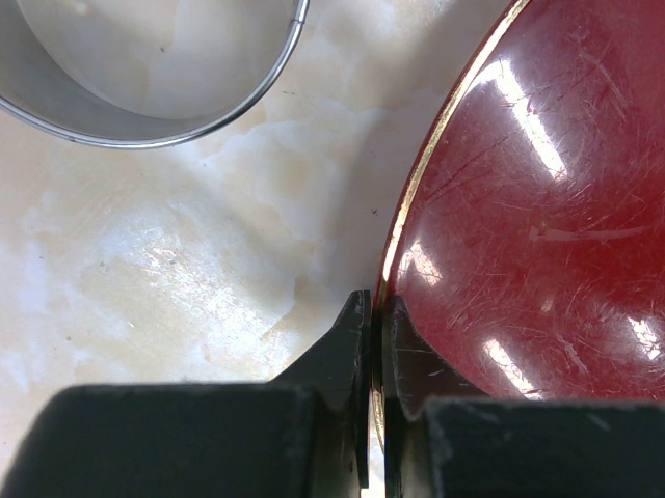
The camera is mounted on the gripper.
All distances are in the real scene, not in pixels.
I'm wondering how far the spot at (540, 281) is from the spot at (484, 277).
2.2 centimetres.

Could you work out the distance between the spot at (257, 358) and the spot at (562, 132)?
12.5 centimetres.

Report the depth value at the spot at (420, 284).
14.7 centimetres.

Work out how far the spot at (484, 277) is from the camera's viewpoint.
14.9 centimetres.

Camera distance of the spot at (440, 80)?
12.8 centimetres.

